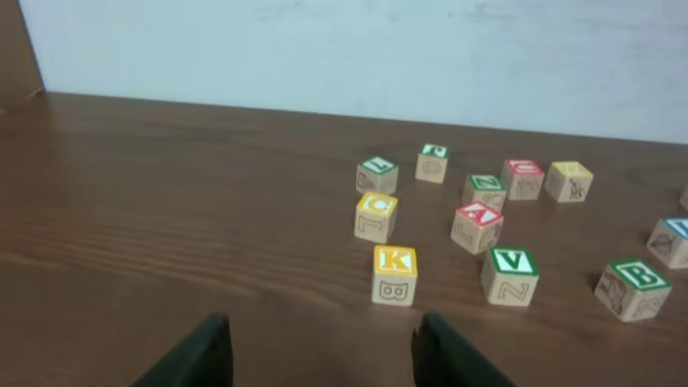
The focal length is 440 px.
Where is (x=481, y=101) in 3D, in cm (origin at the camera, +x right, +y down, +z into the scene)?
(18.0, -12.1, 59.1)

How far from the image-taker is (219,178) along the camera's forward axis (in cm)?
46.3

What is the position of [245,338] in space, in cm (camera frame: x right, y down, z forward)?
(-6.6, 9.6, 29.4)

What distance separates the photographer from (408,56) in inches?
22.39

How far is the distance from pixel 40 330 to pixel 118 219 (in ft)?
0.414

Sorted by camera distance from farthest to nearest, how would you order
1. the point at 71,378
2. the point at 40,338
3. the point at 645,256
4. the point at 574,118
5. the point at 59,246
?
the point at 574,118 → the point at 645,256 → the point at 59,246 → the point at 40,338 → the point at 71,378

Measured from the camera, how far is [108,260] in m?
0.348

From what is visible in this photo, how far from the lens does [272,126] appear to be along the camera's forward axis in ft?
1.906

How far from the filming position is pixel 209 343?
0.078m

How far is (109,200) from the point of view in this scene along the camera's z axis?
0.419 metres

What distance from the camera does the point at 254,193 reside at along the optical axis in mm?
443

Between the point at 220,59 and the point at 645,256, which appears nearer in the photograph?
the point at 645,256

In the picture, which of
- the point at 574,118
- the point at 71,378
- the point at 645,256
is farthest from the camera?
the point at 574,118

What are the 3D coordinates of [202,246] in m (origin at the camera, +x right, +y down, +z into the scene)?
(-0.119, 0.045, 0.369)

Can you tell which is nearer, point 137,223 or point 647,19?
point 137,223

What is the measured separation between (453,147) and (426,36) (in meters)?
0.142

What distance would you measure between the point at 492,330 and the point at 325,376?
4.76 inches

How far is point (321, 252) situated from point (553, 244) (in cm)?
20.4

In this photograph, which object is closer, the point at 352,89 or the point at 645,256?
the point at 645,256

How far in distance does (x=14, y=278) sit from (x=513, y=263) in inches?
14.80

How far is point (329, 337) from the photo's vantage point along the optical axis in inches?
11.79

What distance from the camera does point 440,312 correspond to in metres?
0.324

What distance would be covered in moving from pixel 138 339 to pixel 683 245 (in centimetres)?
41.5
